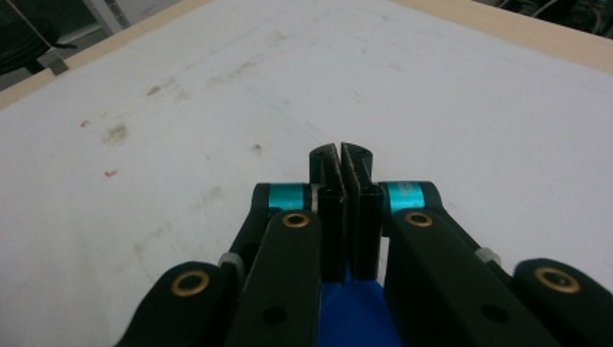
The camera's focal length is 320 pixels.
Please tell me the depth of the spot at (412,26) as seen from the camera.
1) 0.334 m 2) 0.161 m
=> 1
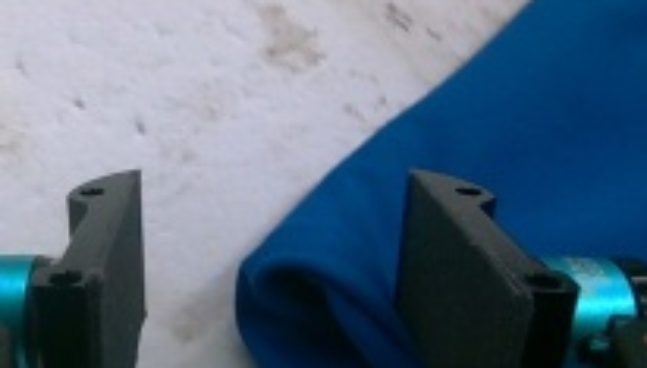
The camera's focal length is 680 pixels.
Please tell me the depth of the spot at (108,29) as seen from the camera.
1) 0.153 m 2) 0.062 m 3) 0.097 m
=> 1
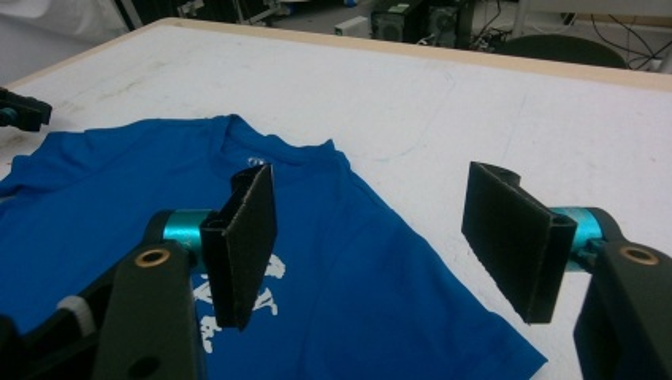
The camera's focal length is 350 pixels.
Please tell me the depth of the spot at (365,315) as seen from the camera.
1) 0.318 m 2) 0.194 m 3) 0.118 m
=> 2
